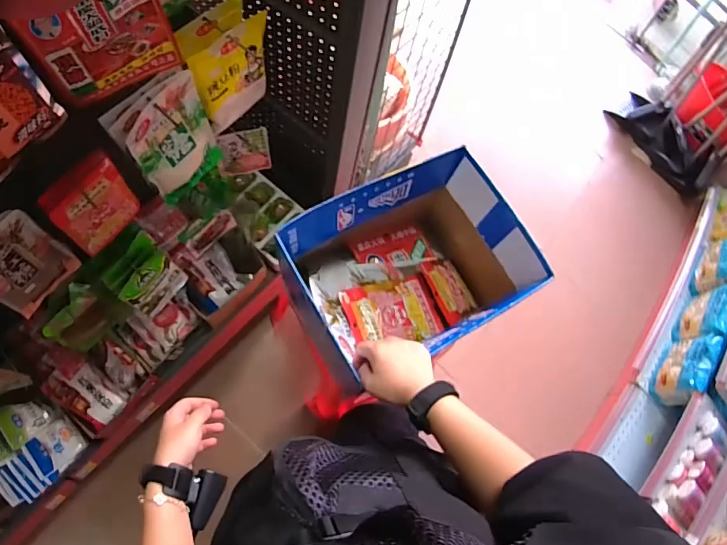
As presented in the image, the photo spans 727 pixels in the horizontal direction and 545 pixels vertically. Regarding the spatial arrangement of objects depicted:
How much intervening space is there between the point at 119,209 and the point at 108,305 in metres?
0.342

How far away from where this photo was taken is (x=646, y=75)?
1.793m

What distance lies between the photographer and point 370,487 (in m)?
0.417

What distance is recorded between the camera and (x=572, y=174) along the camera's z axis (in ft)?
5.592

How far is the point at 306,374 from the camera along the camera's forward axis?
1.257 metres

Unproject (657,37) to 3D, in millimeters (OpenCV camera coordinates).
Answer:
(1513, -1141, 1897)

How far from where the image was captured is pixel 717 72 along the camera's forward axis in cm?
146.2

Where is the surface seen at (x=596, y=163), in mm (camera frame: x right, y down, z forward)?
(889, -402, 1653)

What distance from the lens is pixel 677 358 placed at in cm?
116.0

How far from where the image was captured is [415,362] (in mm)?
556

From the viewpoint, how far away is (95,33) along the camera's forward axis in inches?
17.16

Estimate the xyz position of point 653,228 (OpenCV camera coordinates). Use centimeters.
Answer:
(123.4, -18.7, 179.1)

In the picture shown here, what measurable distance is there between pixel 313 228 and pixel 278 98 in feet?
1.492

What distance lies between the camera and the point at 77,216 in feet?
1.933
